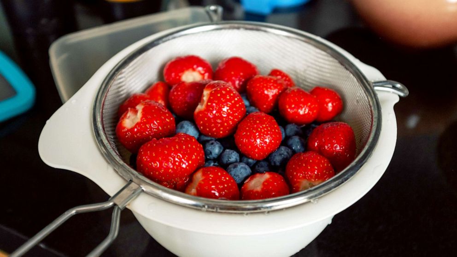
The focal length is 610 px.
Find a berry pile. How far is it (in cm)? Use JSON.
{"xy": [233, 131], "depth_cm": 42.5}
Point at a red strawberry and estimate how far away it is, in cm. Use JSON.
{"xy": [170, 160], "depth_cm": 37.8}
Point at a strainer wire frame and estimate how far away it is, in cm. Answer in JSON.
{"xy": [223, 203], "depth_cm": 34.5}
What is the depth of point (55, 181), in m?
0.467
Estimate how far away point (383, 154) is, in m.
0.376
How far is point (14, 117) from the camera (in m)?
0.518
